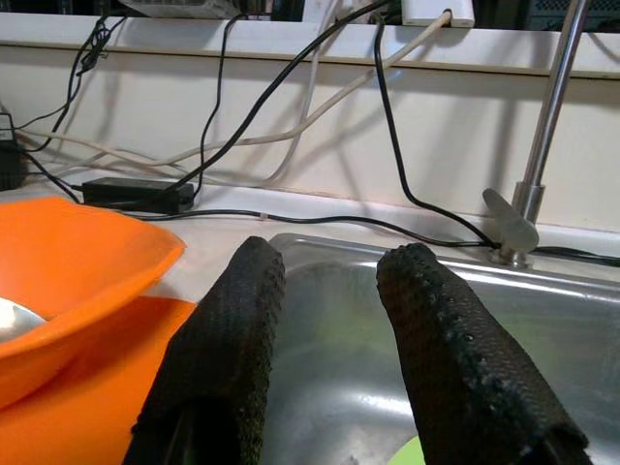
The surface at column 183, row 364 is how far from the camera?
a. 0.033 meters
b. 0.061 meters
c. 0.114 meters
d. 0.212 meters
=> b
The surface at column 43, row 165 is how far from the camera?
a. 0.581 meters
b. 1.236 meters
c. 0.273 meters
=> a
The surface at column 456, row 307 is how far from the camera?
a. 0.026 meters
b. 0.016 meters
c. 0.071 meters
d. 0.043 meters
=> c
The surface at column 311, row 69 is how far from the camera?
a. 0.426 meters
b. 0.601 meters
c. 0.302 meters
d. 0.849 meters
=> a
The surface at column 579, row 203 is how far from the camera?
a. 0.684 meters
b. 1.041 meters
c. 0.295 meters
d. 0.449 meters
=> d
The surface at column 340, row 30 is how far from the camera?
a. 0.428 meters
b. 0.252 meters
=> a
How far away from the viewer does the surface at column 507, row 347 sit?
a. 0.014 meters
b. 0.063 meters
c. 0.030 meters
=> b
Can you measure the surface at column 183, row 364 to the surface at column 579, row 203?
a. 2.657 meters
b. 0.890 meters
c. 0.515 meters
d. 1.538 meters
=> c
